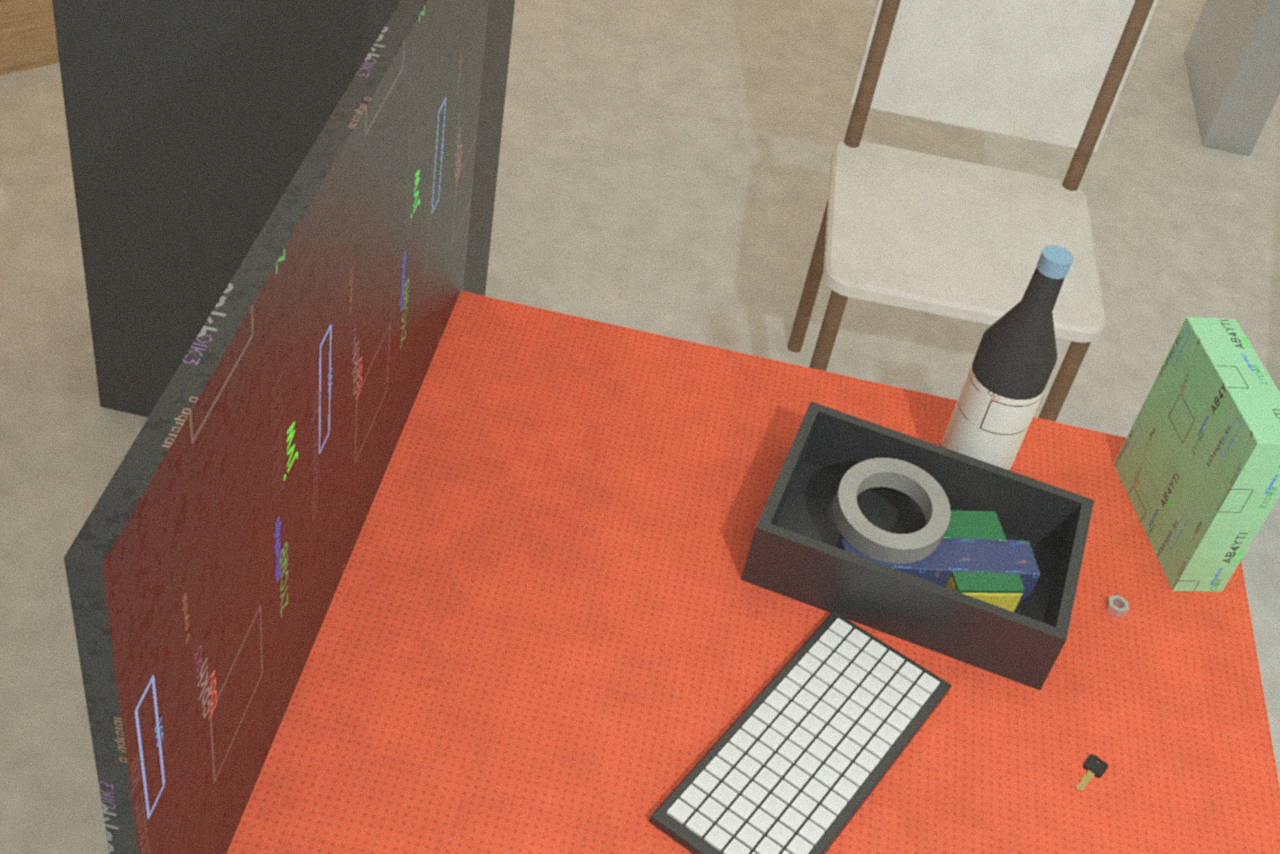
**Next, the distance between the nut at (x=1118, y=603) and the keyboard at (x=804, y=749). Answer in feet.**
Roughly 1.3 feet.

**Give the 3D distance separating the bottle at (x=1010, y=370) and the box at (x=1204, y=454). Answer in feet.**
Estimated: 0.7 feet.

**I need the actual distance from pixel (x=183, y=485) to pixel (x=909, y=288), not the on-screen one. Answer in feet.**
Roughly 5.4 feet.

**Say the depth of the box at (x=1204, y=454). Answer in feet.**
Maybe 5.1 feet.

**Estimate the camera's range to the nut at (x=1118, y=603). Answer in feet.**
It's roughly 5.1 feet from the lens.

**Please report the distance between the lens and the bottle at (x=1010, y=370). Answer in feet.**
Somewhere near 5.0 feet.

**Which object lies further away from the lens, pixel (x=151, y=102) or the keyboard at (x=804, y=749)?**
The farther one is pixel (x=151, y=102).

